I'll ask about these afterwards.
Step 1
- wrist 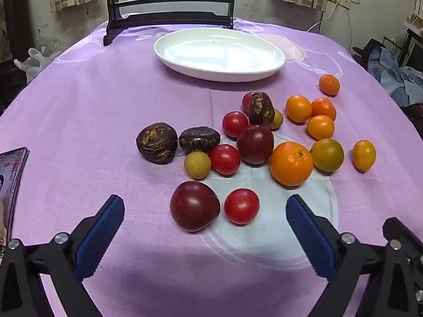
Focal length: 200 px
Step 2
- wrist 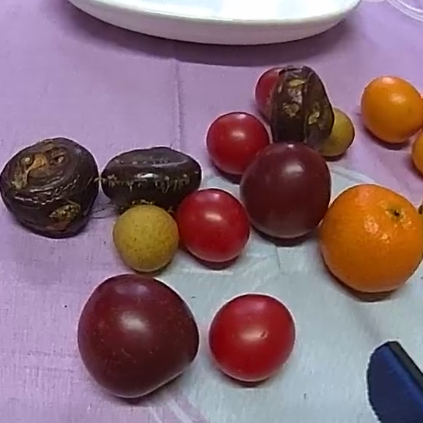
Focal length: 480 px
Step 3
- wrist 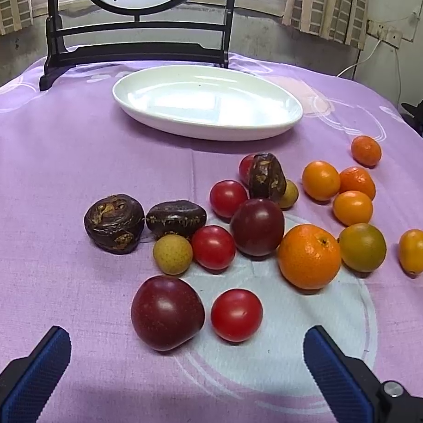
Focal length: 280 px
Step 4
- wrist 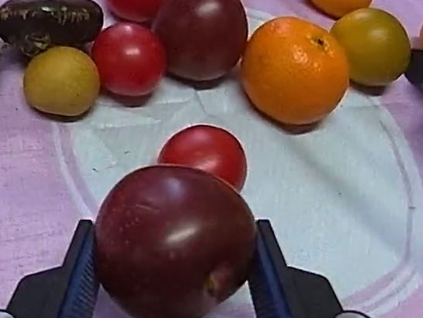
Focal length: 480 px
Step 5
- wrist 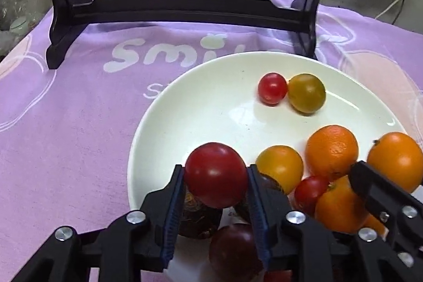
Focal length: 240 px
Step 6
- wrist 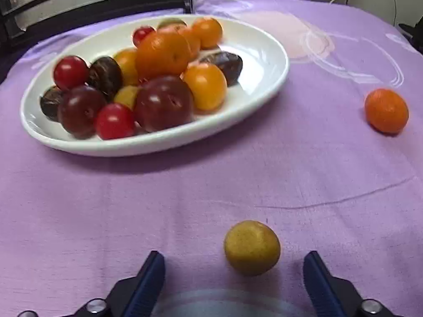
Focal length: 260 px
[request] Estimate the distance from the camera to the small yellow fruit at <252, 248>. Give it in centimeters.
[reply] 11.5 cm
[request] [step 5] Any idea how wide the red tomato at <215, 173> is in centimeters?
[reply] 2.9 cm
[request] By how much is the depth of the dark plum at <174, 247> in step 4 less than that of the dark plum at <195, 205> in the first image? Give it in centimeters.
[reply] 3.8 cm
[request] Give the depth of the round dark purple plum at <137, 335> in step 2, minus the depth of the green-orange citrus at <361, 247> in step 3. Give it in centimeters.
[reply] -4.4 cm
